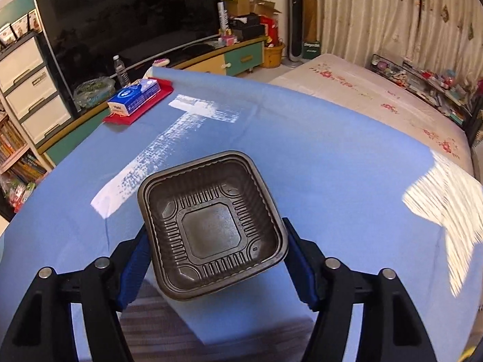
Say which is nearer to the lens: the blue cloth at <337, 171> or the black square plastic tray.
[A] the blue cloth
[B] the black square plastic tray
[B] the black square plastic tray
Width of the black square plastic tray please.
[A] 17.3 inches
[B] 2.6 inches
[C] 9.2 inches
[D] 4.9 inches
[B] 2.6 inches
